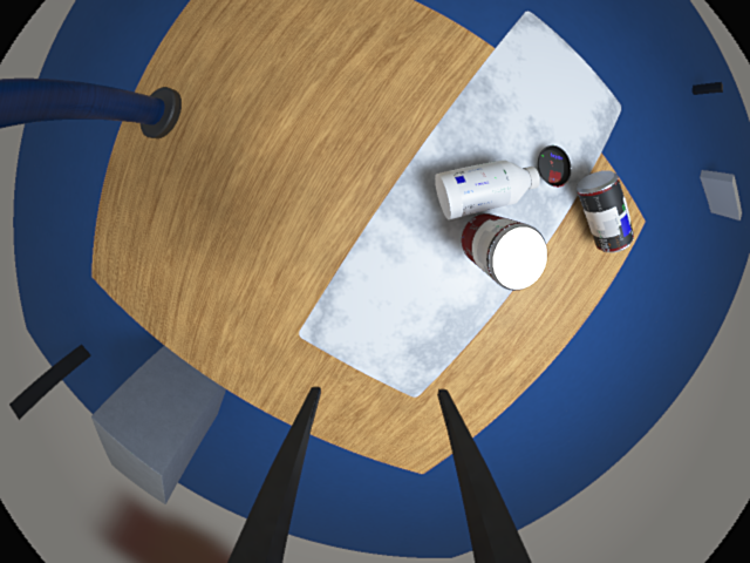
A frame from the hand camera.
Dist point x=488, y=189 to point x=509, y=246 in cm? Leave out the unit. 7.7
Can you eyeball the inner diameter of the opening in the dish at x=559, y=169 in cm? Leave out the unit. 5.9
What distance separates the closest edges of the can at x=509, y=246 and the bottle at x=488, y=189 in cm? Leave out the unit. 0.8
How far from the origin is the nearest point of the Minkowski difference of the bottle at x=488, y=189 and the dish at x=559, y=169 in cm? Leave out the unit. 2.2
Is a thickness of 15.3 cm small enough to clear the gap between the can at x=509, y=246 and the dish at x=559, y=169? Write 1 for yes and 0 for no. 0
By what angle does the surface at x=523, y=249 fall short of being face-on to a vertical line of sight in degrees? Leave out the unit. 0
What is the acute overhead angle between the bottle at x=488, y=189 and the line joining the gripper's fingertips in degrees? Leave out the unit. 18
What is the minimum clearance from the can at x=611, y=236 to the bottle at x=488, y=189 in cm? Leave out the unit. 8.2
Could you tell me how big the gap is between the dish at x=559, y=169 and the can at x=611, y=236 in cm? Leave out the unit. 1.8
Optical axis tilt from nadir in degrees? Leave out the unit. 19
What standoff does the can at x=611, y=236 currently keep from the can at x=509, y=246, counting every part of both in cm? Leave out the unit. 12.8
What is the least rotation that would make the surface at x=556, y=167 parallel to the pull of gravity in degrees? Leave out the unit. 90
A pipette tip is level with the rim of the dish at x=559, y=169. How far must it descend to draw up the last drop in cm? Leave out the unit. 1.1
